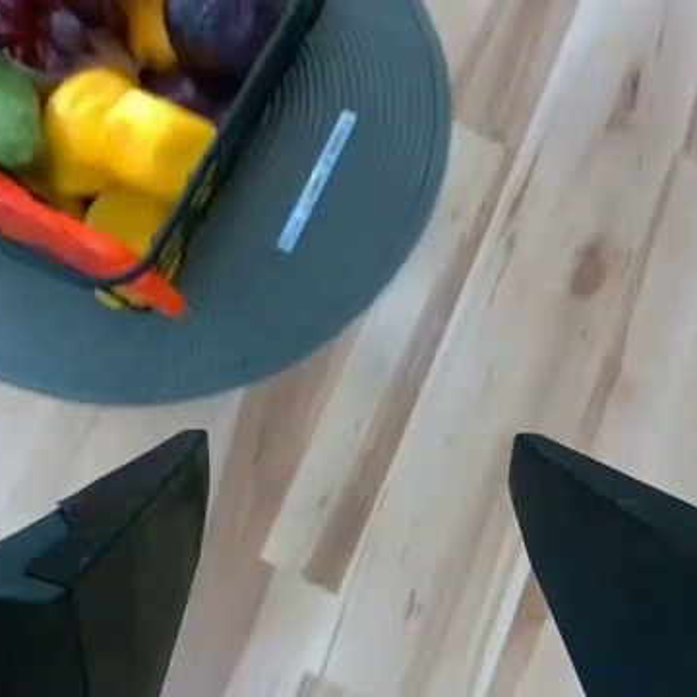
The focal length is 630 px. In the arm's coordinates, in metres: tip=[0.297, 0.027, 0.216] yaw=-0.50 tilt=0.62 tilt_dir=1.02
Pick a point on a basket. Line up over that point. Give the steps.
Basket: pixel (62, 136)
Going straight down, the gripper lands at: (322, 505)
Error right in the picture ~ -0.122 m
Error up in the picture ~ 0.163 m
Picture right, in the arm's axes = (cos(yaw), sin(yaw)) = (cos(-0.50), sin(-0.50)) = (0.878, -0.479)
Picture up, in the arm's axes = (-sin(yaw), cos(yaw)) = (0.479, 0.878)
Move = error right * picture right + error up * picture up = -0.122 * (0.878, -0.479) + 0.163 * (0.479, 0.878) = (-0.029, 0.202) m
Target = tip + move = (0.297, 0.027) + (-0.029, 0.202) = (0.268, 0.229) m
Distance to move = sqrt((-0.029)**2 + 0.202**2) = 0.204 m
Lined up to begin with (within 0.02 m)? 0.204 >= 0.02, so no
